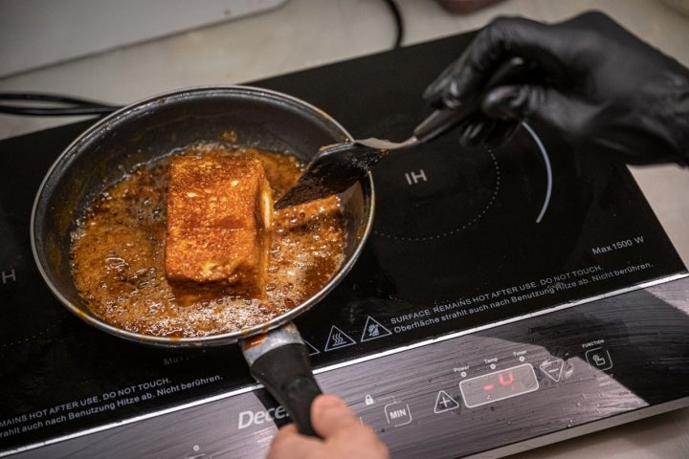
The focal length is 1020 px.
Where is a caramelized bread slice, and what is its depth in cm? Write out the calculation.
Location: (218, 223)
Edge pixels: (215, 157), (221, 289)
Apparent size = sqrt((221 - 215)^2 + (289 - 157)^2) = 132 px
True size ≈ 8.4 cm
Depth = focal length * true size / apparent size = 1020 * 8.4 / 132 = 64.9 cm
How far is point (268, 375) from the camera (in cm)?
59.3
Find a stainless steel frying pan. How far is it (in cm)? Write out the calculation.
Location: (163, 138)
Edge pixels: (88, 129), (318, 301)
Apparent size = sqrt((318 - 88)^2 + (301 - 129)^2) = 287 px
True size ≈ 19.4 cm
Depth = focal length * true size / apparent size = 1020 * 19.4 / 287 = 68.9 cm
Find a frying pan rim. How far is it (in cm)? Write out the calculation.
Location: (219, 337)
Edge pixels: (30, 233), (374, 207)
Apparent size = sqrt((374 - 30)^2 + (233 - 207)^2) = 345 px
True size ≈ 21.3 cm
Depth = focal length * true size / apparent size = 1020 * 21.3 / 345 = 63.0 cm
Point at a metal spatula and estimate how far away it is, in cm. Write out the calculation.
Location: (370, 151)
Edge pixels: (275, 205), (523, 65)
Apparent size = sqrt((523 - 275)^2 + (205 - 65)^2) = 285 px
True size ≈ 17.7 cm
Depth = focal length * true size / apparent size = 1020 * 17.7 / 285 = 63.3 cm
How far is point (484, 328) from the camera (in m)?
0.65
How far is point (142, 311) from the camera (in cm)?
65.1
